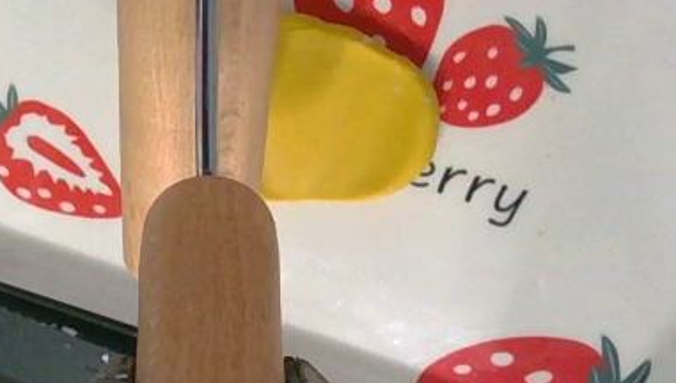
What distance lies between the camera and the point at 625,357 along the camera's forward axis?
0.973 ft

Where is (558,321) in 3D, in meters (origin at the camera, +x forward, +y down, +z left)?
(0.292, 0.049, -0.080)

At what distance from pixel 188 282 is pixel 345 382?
0.653 feet

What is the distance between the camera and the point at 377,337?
30.7cm

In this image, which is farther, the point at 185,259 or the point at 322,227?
the point at 322,227

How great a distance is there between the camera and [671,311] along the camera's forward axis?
0.935 ft

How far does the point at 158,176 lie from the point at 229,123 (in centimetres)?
2.3

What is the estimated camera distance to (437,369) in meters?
0.31

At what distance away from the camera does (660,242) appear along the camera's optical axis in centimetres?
27.3

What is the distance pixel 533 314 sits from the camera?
29.3cm

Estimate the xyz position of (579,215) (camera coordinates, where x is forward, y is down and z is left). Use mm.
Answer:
(272, 9, -79)

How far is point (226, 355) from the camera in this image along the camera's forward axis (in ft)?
0.39

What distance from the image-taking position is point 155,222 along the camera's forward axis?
0.492 ft

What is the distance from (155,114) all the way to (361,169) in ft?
0.32

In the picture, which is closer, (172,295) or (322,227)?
(172,295)

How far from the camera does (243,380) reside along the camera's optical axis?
0.12 meters

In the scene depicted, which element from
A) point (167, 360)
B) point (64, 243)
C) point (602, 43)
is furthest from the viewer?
point (64, 243)

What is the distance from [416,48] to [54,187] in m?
0.15

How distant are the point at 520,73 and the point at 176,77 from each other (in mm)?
118

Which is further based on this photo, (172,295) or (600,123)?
(600,123)

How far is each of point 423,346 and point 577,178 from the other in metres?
0.09

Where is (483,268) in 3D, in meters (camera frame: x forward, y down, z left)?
(0.286, 0.029, -0.051)

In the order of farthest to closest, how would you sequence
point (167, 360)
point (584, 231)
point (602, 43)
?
point (584, 231) > point (602, 43) > point (167, 360)
